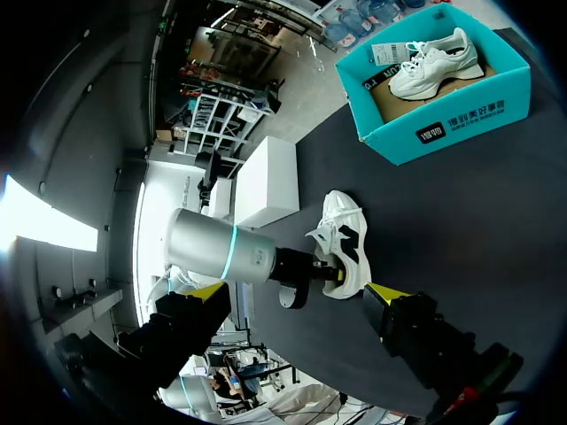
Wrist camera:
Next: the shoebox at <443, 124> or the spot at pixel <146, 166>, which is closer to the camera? The shoebox at <443, 124> sits closer.
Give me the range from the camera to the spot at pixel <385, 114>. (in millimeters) It's roughly 412 mm from the lens.
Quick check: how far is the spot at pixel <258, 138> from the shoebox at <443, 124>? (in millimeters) About 3717 mm, straight-line.
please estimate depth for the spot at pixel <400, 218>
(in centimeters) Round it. Depth: 38 cm.
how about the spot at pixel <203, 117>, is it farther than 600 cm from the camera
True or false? false
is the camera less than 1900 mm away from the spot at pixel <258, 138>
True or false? false
